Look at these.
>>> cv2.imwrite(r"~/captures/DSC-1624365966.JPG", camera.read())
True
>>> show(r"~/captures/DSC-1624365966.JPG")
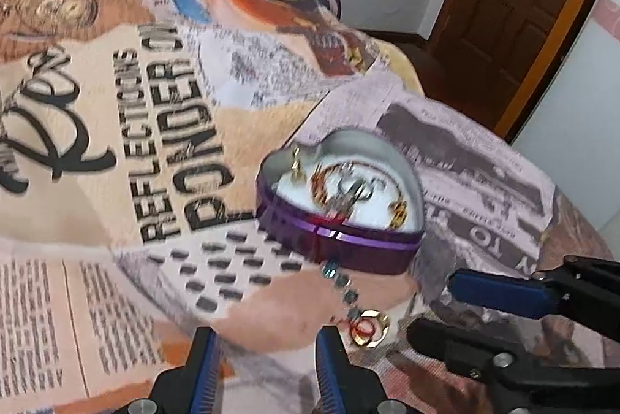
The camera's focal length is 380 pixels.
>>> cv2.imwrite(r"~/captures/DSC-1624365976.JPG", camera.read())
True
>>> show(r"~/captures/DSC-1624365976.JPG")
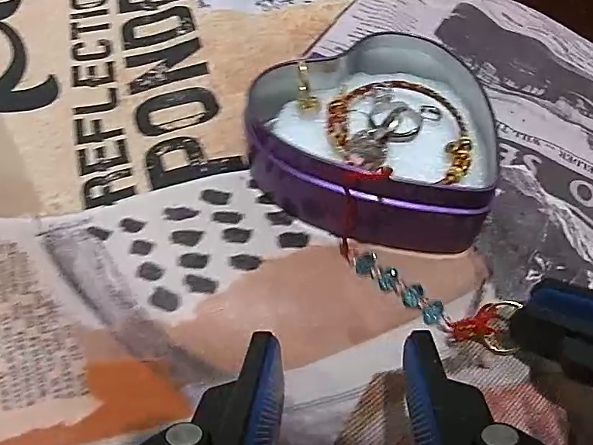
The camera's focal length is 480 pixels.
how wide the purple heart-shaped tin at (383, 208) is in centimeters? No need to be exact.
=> 9
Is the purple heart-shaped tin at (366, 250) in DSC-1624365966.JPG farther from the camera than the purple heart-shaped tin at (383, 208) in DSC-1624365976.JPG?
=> Yes.
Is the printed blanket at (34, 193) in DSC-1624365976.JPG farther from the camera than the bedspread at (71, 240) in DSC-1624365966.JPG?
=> No.
